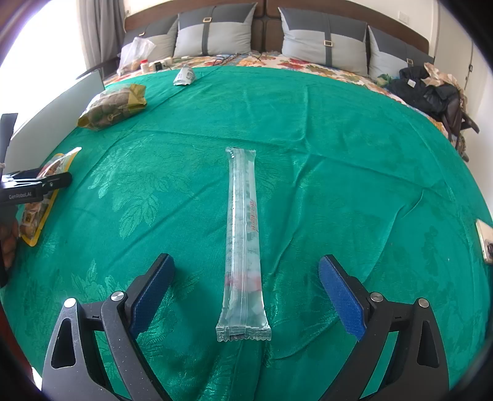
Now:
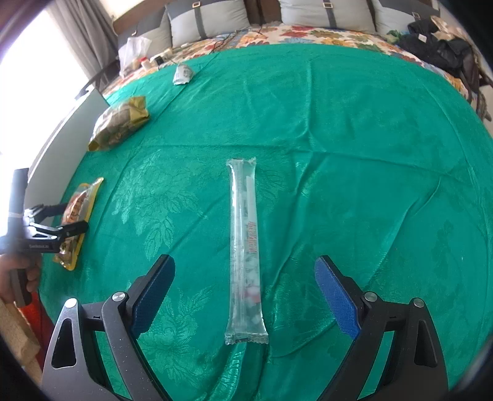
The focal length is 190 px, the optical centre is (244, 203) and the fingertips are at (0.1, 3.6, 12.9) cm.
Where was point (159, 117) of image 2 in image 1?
[155, 109]
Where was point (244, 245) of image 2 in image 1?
[245, 225]
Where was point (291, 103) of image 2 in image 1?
[289, 115]
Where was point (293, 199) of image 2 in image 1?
[291, 190]
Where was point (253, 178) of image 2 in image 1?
[253, 165]
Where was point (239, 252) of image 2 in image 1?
[240, 231]
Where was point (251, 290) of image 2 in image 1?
[251, 273]
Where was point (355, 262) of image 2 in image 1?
[355, 253]
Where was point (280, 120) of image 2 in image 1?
[278, 126]
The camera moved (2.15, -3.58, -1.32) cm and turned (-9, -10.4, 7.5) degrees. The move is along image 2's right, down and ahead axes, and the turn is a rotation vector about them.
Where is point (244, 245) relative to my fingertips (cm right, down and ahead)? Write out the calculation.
Same point in image 1: (245, 225)
Lens distortion: small
Without the rotation = (245, 225) rotated by (9, 10.4, -7.5) degrees = (281, 193)
Shift in y = 193 - 245 = -52 px
Pixels from centre = 193 - 203 = -10 px
Depth = (focal length * move down - pixels from centre * move ahead) / shift = (190 * (-3.58) - (-10) * (-1.32)) / (-52) = (-680.2 - 13.2) / (-52) = -693.4 / (-52) = 13.3 cm
Right of the camera = (x - centre x) * depth / focal length = (244 - 244) * 13.3 / 190 = 0.0 cm
Down from the camera = (y - centre y) * depth / focal length = (245 - 203) * 13.3 / 190 = 2.9 cm
Offset = (right, down, depth) - fingertips = (0.0, 2.9, 13.3) - (0.1, 3.6, 12.9) = (-0.1, -0.7, 0.4) cm
If I closed now, would that point be between the fingertips? maybe
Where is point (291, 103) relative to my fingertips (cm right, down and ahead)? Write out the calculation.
Same point in image 1: (289, 115)
Lens distortion: large, but it mostly cancels out here
Without the rotation = (289, 115) rotated by (9, 10.4, -7.5) degrees = (318, 60)
Shift in y = 60 - 103 = -43 px
Pixels from centre = 60 - 203 = -143 px
Depth = (focal length * move down - pixels from centre * move ahead) / shift = (190 * (-3.58) - (-143) * (-1.32)) / (-43) = (-680.2 - 188.76) / (-43) = -868.96 / (-43) = 20.2 cm
Right of the camera ~ 5.7 cm
Down from the camera ~ -12.1 cm
Offset = (right, down, depth) - fingertips = (5.7, -12.1, 20.2) - (0.1, 3.6, 12.9) = (5.6, -15.7, 7.3) cm
If I closed now, would that point be between the fingertips? no
